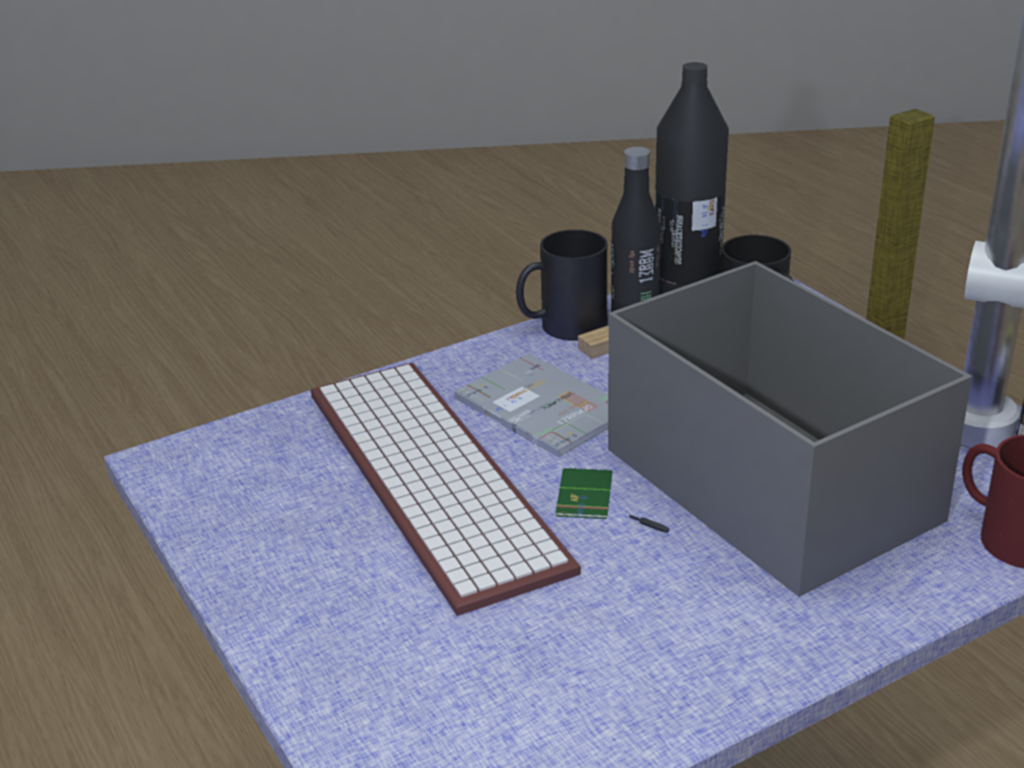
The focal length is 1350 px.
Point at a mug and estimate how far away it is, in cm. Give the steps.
Pixel: (570, 284)
Edge pixels: (562, 230), (562, 339)
Size in the image = 339 - 230 = 109 px
True size ~ 13.8 cm
Depth = focal length * true size / size in the image = 1350 * 13.8 / 109 = 170.9 cm
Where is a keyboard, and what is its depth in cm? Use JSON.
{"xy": [443, 489], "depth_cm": 139.5}
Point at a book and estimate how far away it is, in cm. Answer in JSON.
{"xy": [539, 404], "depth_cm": 154.0}
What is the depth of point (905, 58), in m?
4.51
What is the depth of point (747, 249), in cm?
171.5
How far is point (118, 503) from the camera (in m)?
2.91
